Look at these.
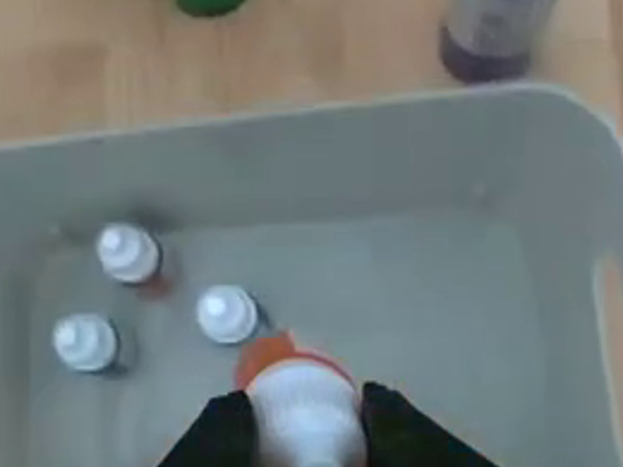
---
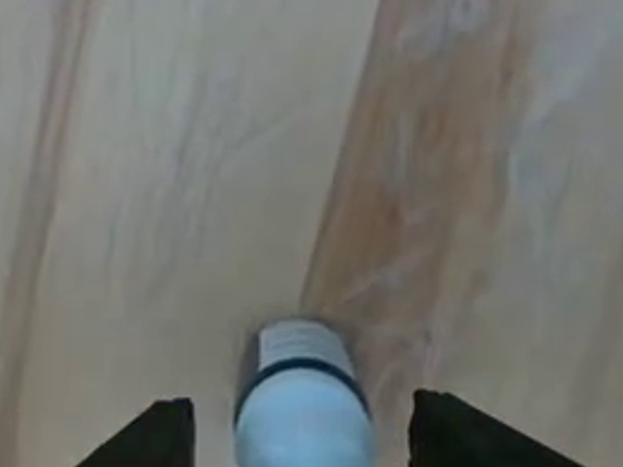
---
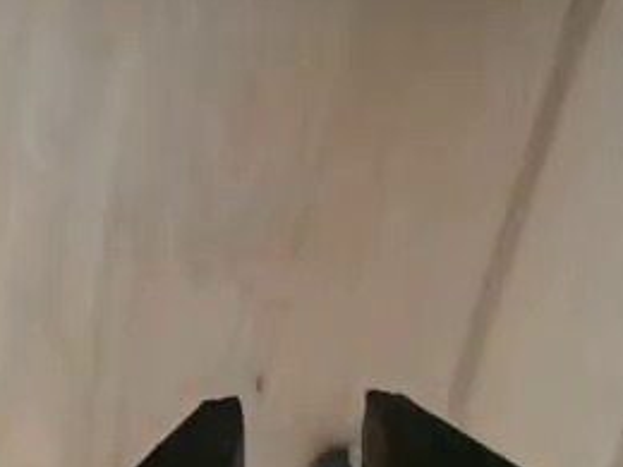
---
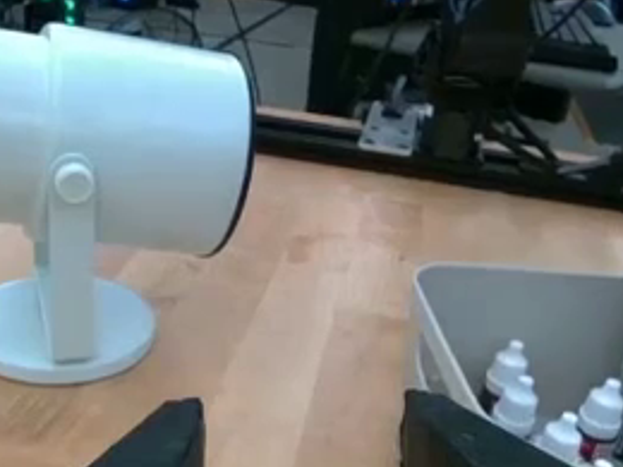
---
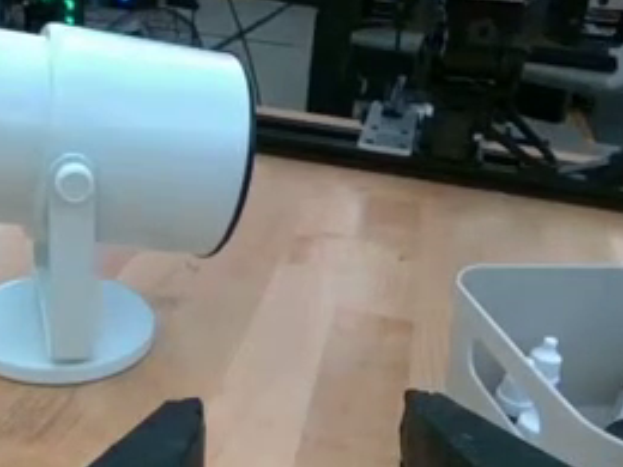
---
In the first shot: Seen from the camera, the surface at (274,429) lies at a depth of 3.6 in.
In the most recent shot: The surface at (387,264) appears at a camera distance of 21.5 in.
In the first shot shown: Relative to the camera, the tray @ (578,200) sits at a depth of 8.9 in.
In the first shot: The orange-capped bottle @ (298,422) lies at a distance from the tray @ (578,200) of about 6.2 in.
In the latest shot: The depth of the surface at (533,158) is 30.0 in.
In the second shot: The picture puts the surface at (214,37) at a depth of 4.5 in.
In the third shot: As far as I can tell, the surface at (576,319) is 7.8 in from the camera.
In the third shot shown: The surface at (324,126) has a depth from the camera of 7.3 in.
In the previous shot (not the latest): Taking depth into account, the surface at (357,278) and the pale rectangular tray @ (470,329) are 5.5 in apart.
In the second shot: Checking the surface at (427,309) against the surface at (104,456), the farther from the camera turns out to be the surface at (427,309).
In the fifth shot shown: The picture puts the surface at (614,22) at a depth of 21.6 in.
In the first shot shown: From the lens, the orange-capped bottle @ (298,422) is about 3.6 in away.
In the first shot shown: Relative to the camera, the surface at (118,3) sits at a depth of 11.9 in.
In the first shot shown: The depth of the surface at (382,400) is 4.0 in.
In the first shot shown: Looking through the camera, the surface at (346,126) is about 8.3 in away.
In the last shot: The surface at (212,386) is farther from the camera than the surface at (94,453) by 2.3 in.
